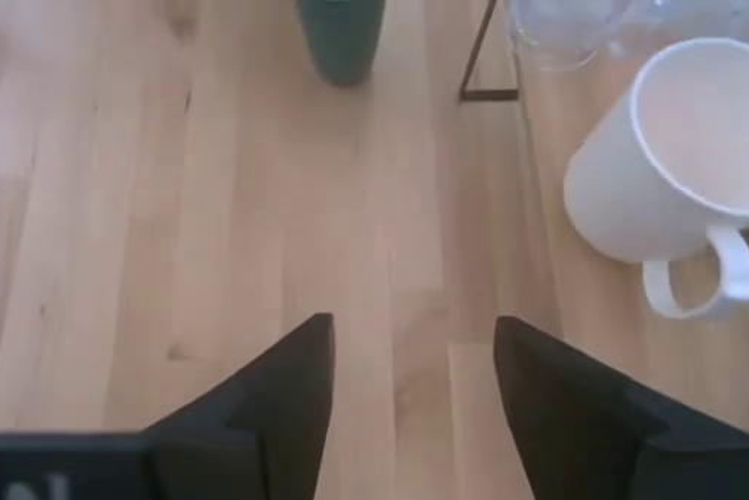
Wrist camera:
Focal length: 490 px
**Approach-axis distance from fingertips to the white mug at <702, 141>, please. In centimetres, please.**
13.9 cm

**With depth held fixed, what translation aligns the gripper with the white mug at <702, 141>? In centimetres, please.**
Right by 14.6 cm, up by 3.2 cm

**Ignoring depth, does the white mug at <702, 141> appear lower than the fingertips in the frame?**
No

